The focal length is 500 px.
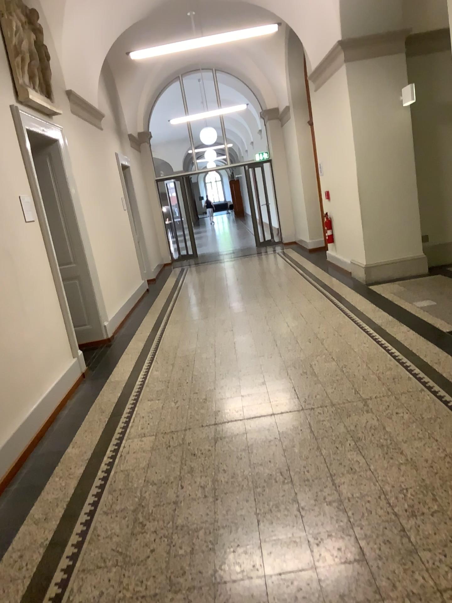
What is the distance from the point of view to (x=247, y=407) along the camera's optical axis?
3527mm

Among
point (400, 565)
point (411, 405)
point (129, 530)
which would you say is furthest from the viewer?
point (411, 405)

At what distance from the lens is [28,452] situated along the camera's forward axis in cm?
335

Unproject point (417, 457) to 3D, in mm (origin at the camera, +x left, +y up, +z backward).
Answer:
(-983, -814, -2590)

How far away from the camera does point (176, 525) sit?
2363mm

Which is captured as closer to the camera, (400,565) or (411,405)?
(400,565)

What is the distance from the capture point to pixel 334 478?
253 centimetres

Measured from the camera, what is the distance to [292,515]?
2293 mm

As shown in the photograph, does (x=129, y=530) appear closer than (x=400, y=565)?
No

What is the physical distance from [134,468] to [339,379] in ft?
5.39

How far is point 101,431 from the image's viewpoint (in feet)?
11.5

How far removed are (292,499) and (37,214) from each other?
10.4 ft

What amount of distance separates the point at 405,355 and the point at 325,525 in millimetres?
2115

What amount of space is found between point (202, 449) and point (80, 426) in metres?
1.09

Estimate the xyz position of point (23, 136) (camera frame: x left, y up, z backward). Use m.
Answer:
(1.71, 1.37, -4.22)

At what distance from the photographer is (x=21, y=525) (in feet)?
8.40

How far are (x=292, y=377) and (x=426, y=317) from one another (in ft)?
5.63

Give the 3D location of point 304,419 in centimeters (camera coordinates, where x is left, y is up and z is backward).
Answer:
(-49, -77, -321)

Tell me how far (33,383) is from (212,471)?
1.68 meters

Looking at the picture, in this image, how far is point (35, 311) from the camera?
13.1ft

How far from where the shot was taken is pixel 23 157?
4176 millimetres

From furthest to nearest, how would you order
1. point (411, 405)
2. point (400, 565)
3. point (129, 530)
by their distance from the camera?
1. point (411, 405)
2. point (129, 530)
3. point (400, 565)
